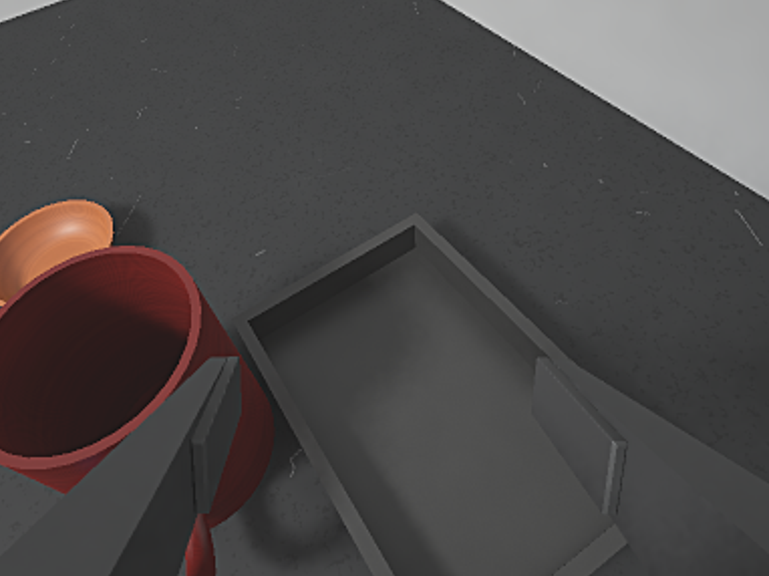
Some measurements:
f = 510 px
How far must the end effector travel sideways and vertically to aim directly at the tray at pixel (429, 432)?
Move 3.0cm to the right and 7.3cm down.
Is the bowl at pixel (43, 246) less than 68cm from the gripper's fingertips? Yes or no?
yes
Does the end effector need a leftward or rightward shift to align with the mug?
Left, no doubt.
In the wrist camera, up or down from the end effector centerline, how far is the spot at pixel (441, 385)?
I'd say 6.0cm down.
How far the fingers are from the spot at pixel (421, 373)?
It's 13.5cm.
